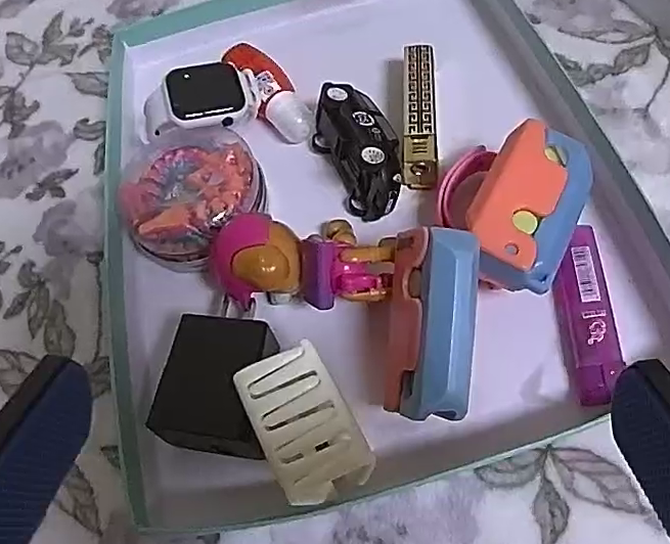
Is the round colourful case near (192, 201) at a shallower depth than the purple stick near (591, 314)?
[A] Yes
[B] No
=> B
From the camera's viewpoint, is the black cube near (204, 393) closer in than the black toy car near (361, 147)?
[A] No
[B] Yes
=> B
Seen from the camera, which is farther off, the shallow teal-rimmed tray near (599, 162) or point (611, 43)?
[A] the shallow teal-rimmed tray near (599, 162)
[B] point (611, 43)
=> B
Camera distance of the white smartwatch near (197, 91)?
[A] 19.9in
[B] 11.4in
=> B
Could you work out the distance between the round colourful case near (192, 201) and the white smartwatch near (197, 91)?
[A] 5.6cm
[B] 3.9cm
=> A
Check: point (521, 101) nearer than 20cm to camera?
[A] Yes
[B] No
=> B
